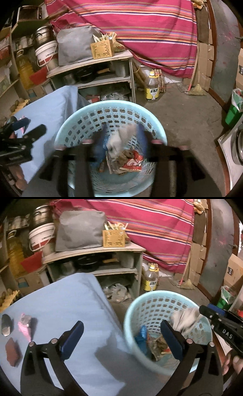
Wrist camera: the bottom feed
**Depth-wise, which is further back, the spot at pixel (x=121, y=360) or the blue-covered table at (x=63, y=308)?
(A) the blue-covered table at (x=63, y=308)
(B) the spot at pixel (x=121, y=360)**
(A)

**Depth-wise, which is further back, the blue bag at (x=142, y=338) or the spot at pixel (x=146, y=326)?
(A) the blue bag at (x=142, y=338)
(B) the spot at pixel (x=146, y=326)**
(B)

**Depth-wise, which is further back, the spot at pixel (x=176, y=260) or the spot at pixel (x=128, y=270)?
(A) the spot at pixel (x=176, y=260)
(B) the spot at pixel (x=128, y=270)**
(A)

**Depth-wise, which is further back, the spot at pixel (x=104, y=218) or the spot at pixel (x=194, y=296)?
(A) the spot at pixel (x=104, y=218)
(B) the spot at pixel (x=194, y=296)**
(B)

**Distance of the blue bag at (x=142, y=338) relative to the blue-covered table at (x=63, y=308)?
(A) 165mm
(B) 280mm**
(B)

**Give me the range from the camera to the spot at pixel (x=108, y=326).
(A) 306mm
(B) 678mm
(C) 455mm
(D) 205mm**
(D)

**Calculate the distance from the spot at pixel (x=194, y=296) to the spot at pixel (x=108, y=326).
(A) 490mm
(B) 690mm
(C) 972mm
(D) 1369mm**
(D)

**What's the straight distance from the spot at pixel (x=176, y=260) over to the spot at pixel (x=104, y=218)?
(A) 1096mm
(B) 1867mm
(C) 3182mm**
(A)

